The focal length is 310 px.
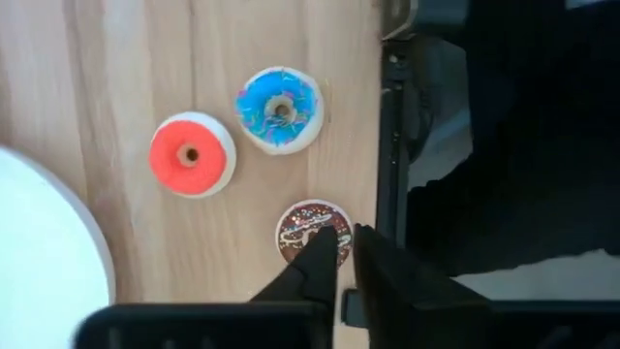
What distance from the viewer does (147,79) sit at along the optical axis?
0.184 m

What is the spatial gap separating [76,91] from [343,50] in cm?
16.0

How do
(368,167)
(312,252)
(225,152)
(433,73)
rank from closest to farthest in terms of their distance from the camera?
(312,252)
(433,73)
(225,152)
(368,167)

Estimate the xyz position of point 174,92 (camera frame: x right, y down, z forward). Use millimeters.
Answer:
(-82, -51, 186)

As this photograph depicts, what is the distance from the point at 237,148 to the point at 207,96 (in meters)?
0.036

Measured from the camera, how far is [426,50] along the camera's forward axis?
0.149 metres

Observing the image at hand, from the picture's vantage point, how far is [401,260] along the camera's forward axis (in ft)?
0.249

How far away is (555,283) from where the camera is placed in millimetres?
221

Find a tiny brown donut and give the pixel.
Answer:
(308,230)

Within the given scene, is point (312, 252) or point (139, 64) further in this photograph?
point (139, 64)

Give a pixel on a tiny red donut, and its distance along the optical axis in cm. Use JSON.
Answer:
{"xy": [190, 154], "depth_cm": 17.6}

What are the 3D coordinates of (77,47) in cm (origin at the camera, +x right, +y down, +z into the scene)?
(-13.6, -7.5, 17.9)

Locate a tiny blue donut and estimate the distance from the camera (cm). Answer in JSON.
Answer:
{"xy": [279, 110], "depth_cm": 17.4}

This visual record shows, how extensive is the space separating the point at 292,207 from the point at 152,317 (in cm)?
15.5

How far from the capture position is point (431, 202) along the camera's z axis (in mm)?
205

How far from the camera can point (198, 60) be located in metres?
0.183

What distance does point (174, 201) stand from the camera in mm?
199

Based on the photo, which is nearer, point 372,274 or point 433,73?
point 372,274

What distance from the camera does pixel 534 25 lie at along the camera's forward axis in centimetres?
18.4

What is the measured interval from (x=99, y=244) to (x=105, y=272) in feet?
0.056
